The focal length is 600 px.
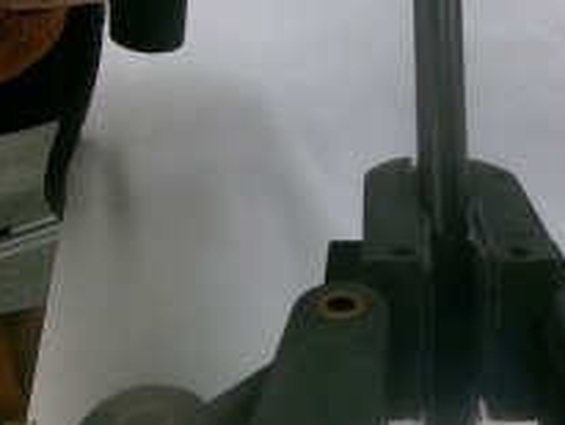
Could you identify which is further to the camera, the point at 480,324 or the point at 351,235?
the point at 351,235

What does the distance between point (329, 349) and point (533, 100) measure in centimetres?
24.9

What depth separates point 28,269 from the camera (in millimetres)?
1342

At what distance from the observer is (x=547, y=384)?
71 mm

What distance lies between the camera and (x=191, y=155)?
0.305 meters

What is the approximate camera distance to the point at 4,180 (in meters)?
1.614

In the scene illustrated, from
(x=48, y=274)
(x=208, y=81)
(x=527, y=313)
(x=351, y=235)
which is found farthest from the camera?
(x=48, y=274)

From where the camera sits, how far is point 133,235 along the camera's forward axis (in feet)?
0.882

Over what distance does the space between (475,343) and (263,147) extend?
22.3cm

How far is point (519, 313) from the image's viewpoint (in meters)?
0.073

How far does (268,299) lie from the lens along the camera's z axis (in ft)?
0.732

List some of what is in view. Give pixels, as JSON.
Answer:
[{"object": "makeup brush", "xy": [442, 78]}]

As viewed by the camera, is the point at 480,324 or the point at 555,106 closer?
the point at 480,324

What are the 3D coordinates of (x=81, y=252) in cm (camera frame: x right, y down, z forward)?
(-8.2, 1.6, 26.9)

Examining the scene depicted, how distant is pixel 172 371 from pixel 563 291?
6.42 inches

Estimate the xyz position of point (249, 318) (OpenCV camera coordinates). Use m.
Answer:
(-0.010, 0.037, 0.219)

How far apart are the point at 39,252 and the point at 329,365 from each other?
1410mm

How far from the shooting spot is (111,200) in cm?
29.2
